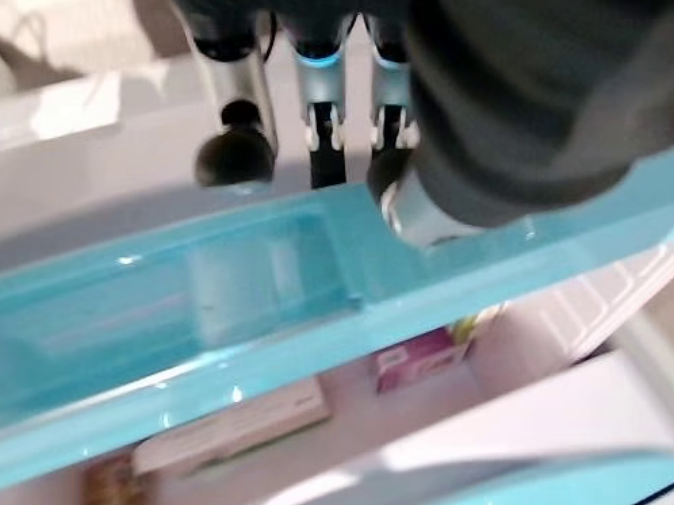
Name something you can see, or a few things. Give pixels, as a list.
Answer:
- white flat box [229, 425]
- pink box [418, 359]

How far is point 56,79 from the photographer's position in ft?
2.083

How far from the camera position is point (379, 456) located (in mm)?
190

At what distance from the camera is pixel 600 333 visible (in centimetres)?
22.8

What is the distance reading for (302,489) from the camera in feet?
0.599

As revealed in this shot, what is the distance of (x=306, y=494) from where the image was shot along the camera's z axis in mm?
181
